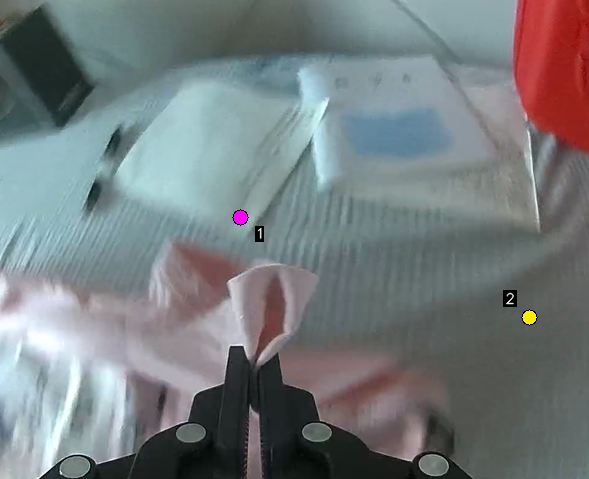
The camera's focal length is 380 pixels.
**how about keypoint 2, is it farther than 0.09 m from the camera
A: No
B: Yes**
B

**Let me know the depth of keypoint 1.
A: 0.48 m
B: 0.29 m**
B

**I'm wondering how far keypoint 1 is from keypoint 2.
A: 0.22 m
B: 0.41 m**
A

